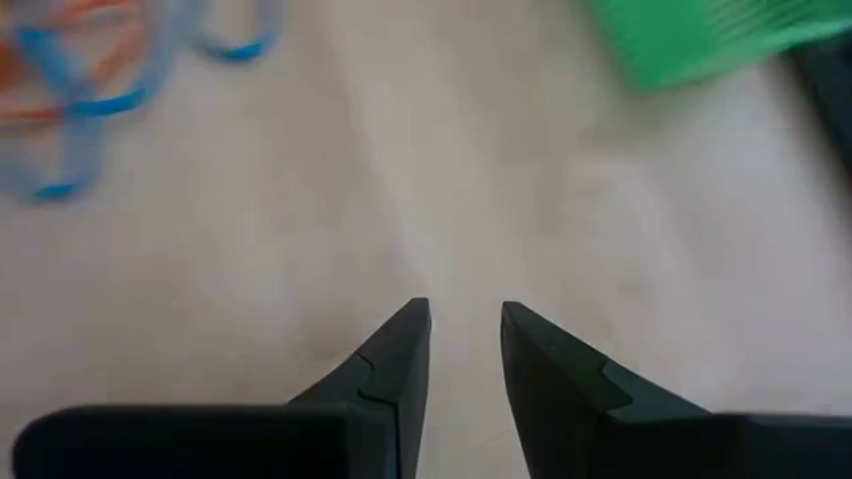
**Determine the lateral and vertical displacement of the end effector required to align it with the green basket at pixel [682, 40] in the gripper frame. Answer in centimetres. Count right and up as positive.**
(11.2, 7.4)

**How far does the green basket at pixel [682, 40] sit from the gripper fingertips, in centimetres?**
18.8

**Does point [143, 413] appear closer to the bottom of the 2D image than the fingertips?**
yes

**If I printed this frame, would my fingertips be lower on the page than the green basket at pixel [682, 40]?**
yes

